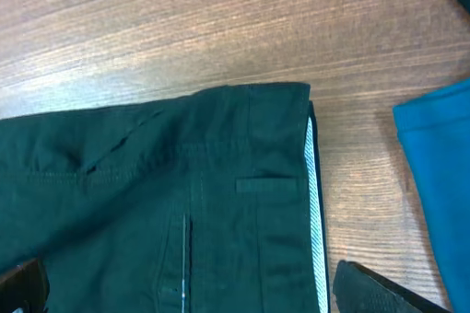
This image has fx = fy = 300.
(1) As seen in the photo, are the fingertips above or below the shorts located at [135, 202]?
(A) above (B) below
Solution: B
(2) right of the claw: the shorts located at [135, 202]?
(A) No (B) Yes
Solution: A
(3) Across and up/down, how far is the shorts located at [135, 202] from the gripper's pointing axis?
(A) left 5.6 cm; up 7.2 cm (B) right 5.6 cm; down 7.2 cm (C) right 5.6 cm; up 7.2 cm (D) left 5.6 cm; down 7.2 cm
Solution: D
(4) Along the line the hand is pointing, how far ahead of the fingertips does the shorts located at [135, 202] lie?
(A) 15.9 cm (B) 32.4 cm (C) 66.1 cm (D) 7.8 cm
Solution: A
